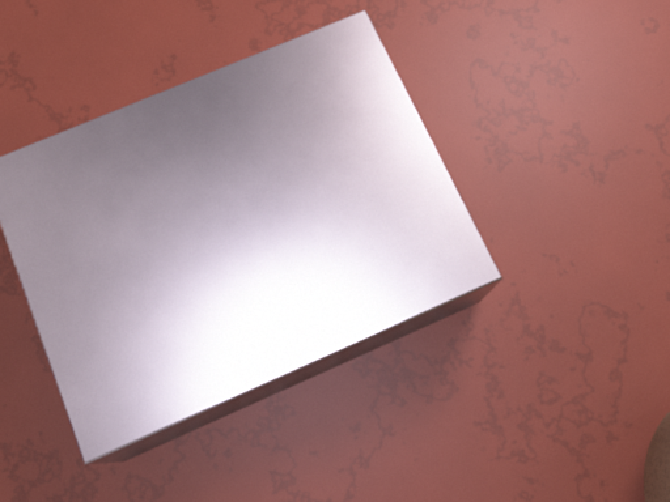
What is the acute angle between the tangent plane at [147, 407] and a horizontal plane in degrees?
Approximately 0°
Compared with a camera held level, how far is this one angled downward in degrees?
Approximately 76°
